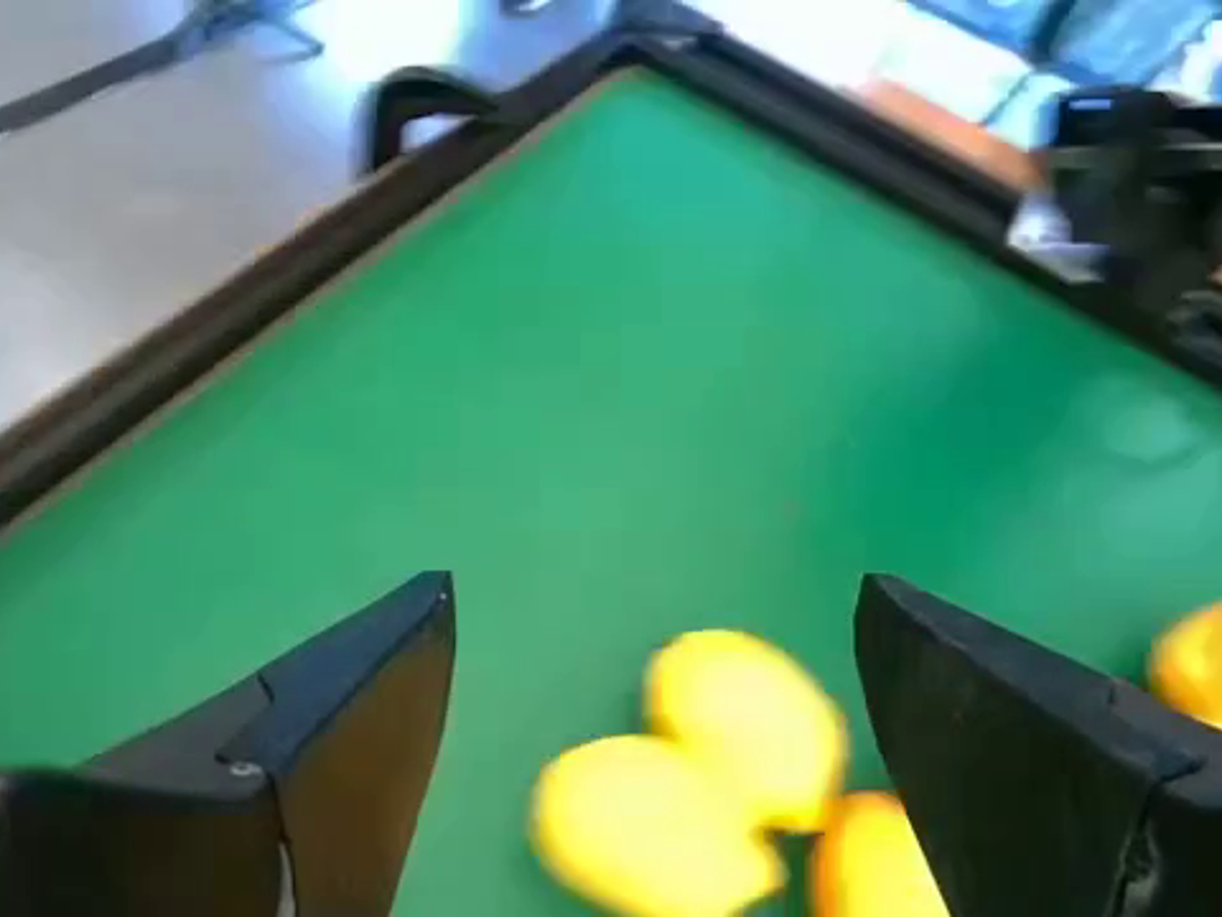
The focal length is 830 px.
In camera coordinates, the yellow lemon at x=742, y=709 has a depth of 25.9 centimeters.
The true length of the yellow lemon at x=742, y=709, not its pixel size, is 6.9 centimeters.
